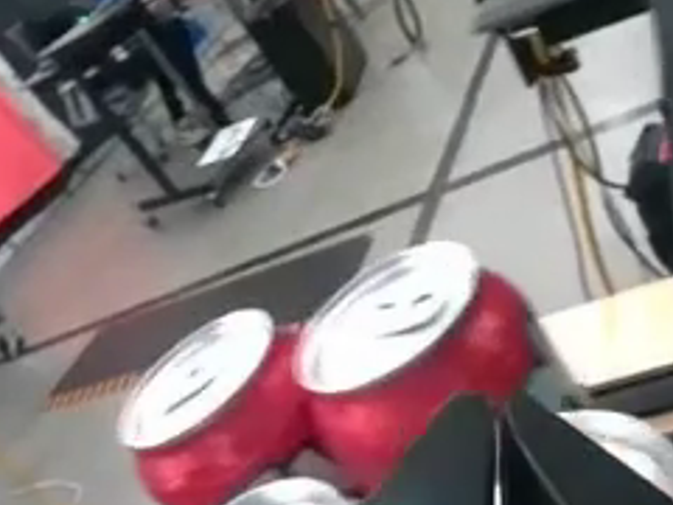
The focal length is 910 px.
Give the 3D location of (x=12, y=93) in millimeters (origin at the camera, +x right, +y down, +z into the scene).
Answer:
(-1771, -870, 5177)

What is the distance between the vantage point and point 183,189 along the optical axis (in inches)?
163.00

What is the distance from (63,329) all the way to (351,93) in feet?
5.576

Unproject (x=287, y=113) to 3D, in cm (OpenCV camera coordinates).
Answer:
(-22.1, -64.7, 430.3)

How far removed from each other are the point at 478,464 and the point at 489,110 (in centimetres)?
329.8

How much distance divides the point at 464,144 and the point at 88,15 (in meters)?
1.739

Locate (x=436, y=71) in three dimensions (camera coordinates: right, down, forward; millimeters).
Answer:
(439, -785, 3954)

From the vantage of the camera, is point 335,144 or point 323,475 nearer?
point 323,475

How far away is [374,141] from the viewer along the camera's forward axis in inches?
145.01

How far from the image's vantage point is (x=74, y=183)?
5494mm

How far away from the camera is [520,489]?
8.6 centimetres

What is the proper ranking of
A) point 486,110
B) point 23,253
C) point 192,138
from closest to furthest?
point 486,110
point 192,138
point 23,253

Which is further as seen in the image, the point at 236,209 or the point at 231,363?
the point at 236,209

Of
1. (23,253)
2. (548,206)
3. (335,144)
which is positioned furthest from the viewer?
(23,253)

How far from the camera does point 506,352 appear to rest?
8.49 inches

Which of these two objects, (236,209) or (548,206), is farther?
(236,209)

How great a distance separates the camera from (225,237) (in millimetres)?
3754

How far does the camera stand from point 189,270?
3.707 metres

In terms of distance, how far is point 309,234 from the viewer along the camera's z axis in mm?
3327

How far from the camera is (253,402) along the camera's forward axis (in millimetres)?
246

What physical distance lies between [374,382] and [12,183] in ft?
16.960

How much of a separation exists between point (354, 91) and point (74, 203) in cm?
191.2

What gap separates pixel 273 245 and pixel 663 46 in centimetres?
332.7
